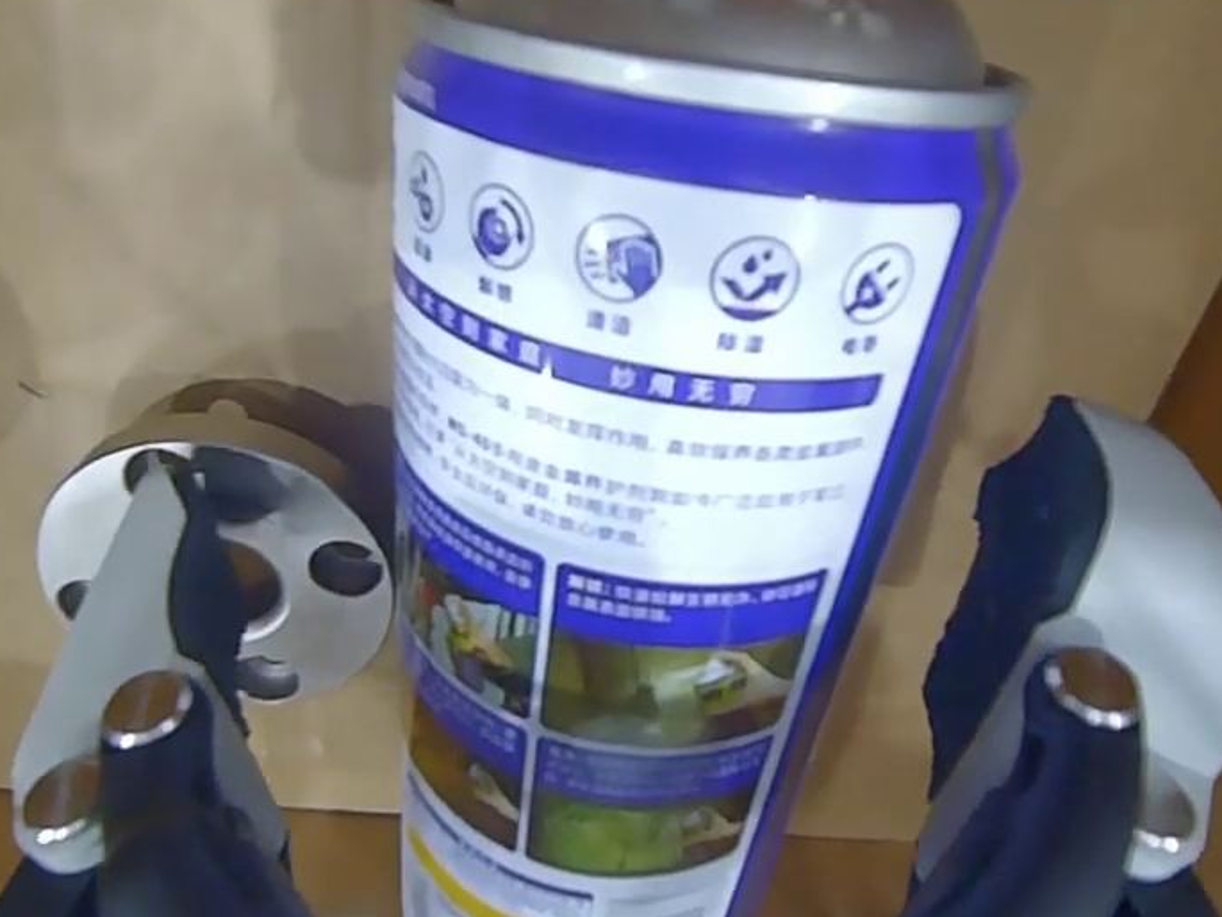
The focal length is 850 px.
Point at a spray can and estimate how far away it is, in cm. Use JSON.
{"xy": [705, 170], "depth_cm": 6.2}
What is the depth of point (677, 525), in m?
0.078
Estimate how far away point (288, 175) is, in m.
0.122
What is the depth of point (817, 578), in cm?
8.7
